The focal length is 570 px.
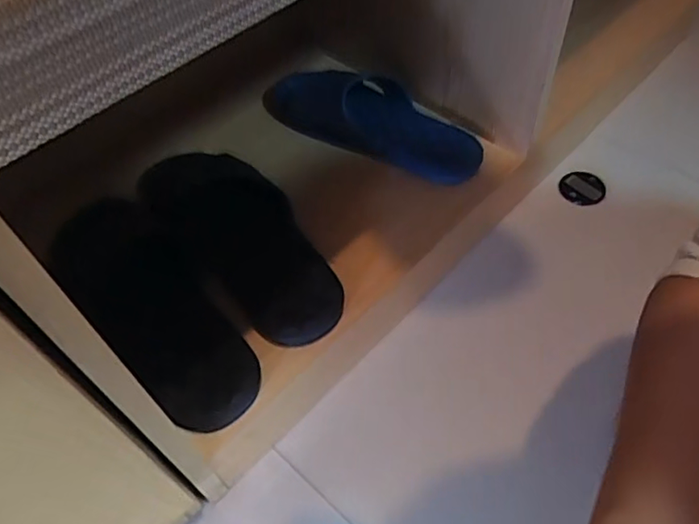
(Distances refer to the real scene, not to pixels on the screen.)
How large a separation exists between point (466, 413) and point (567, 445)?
10.4 cm

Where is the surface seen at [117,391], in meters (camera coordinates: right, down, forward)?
(-0.133, 0.074, 0.336)

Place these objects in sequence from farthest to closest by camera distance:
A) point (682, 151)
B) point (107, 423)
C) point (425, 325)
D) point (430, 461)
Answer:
point (682, 151) → point (425, 325) → point (430, 461) → point (107, 423)

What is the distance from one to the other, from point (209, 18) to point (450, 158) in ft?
1.461

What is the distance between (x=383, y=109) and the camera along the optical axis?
67.8cm

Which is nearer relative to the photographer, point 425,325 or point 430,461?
point 430,461

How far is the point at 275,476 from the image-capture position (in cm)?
54.6

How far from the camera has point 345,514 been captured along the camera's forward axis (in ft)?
1.699

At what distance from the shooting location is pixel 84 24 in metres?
0.209

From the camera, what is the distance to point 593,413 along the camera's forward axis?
568 mm

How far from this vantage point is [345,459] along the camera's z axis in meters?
0.553

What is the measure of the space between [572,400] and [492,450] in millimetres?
101

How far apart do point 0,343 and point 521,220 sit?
610 millimetres

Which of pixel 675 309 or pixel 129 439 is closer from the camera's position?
pixel 675 309

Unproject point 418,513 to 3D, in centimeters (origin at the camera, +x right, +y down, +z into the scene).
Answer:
(6.4, 23.2, 52.3)

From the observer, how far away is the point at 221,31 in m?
0.252

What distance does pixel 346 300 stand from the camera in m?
0.556

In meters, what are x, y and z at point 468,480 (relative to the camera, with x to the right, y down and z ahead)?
(0.116, 0.211, 0.544)

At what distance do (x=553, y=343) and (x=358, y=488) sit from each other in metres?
0.264

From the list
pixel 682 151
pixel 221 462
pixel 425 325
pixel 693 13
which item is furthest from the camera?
pixel 682 151

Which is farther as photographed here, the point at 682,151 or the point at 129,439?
the point at 682,151

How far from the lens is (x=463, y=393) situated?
1.974ft

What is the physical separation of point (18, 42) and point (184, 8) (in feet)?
0.207
